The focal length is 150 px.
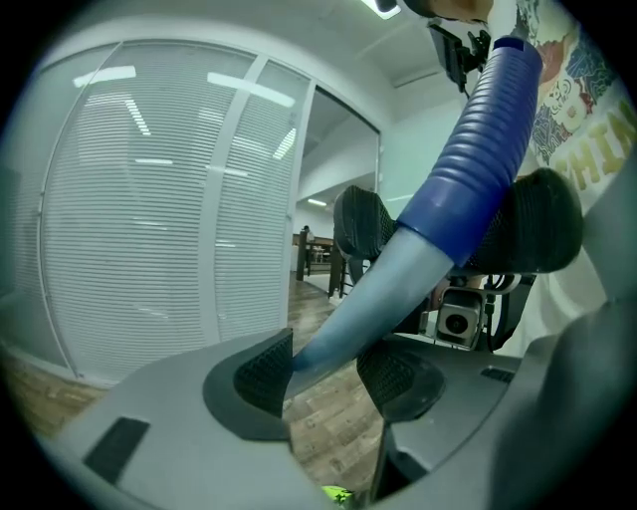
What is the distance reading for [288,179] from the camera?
880 mm

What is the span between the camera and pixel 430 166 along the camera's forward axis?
3.203 feet

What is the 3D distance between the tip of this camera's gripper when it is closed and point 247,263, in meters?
0.824

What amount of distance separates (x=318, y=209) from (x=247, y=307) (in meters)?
4.561

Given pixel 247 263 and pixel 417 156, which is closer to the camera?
pixel 247 263

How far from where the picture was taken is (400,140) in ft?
3.868

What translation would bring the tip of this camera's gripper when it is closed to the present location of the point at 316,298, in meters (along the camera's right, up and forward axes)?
(-0.136, -0.780, 2.700)

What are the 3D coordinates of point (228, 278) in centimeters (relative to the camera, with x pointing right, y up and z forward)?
(-52.5, -13.1, 75.3)

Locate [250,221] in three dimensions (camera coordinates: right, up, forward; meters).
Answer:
(-0.409, 0.188, 0.791)

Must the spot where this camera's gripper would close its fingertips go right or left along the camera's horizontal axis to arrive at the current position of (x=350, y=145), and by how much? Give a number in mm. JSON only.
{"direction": "right", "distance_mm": 513}

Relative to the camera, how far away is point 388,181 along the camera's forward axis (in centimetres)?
133.7

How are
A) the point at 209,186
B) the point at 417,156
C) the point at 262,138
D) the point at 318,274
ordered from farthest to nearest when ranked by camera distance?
1. the point at 318,274
2. the point at 417,156
3. the point at 262,138
4. the point at 209,186

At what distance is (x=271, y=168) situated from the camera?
811mm

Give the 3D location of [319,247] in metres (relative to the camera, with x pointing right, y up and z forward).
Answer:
(-0.083, 0.228, 4.626)

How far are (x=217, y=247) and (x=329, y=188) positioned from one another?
2.735 m

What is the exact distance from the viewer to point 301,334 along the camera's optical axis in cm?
158.0

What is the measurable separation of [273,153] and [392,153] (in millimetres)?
1183

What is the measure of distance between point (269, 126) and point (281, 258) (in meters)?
0.859

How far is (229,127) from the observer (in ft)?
2.039

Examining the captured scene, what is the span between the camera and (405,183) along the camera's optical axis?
1.186 m

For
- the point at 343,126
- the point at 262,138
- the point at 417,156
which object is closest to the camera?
the point at 262,138

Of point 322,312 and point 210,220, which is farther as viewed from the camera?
point 322,312

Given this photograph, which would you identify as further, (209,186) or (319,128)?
(319,128)

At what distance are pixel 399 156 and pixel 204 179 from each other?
5.193ft

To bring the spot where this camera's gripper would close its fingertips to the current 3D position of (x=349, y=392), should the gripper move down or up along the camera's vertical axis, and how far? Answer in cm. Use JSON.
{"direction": "down", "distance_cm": 93.1}

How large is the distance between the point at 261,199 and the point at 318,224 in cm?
432.3

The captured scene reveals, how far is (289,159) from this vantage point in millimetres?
863
